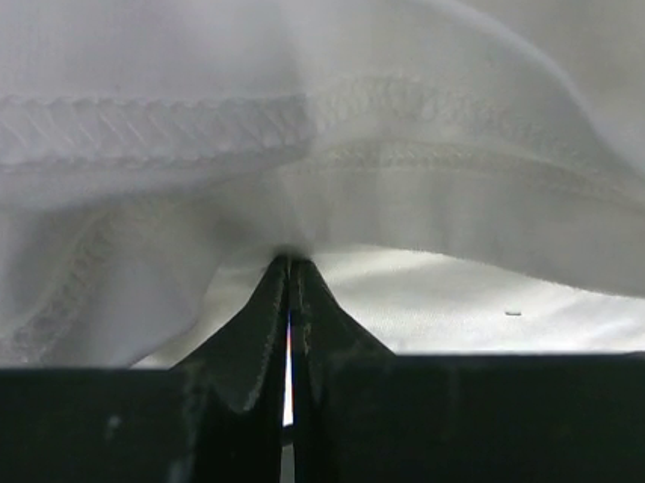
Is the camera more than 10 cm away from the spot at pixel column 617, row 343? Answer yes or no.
yes
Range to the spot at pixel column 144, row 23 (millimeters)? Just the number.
84
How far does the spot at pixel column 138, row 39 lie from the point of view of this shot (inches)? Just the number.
3.3
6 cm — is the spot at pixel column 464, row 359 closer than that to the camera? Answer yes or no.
yes
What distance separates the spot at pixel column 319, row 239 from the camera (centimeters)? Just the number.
14.6
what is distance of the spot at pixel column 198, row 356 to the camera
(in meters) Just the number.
0.086
